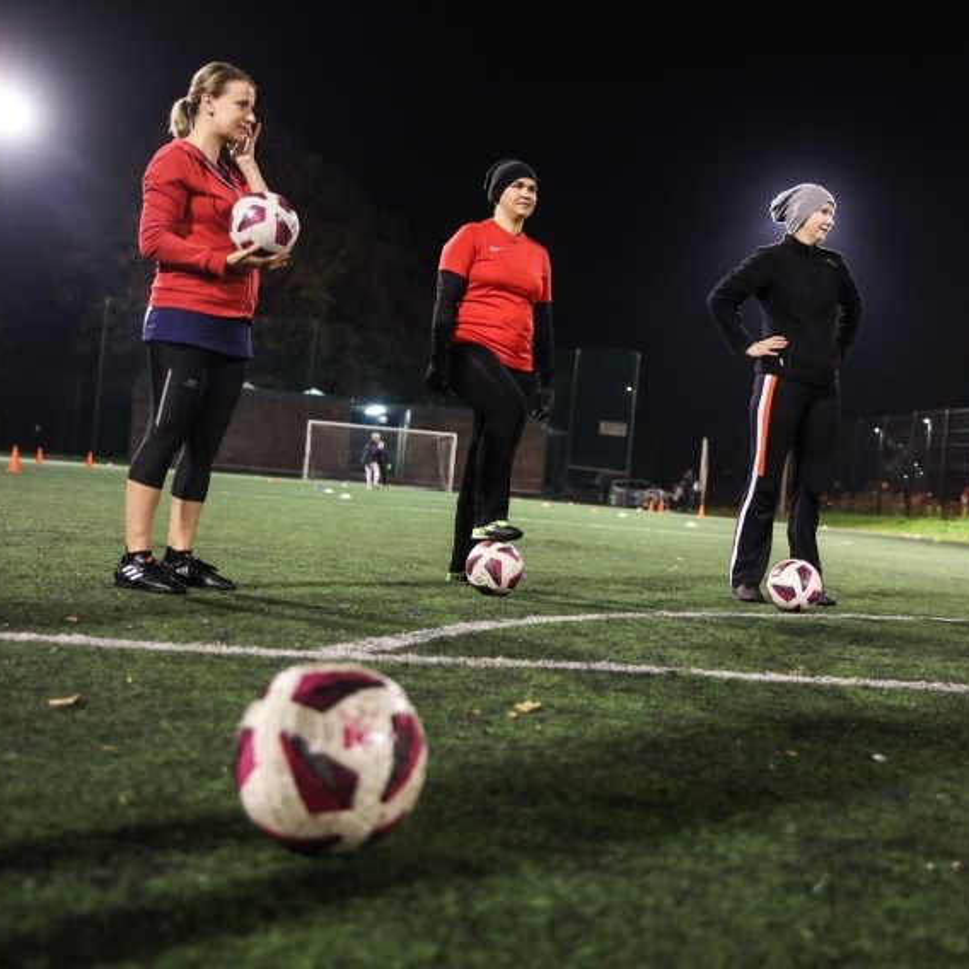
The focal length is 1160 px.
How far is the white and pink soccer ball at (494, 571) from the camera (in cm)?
551.6
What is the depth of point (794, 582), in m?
5.82
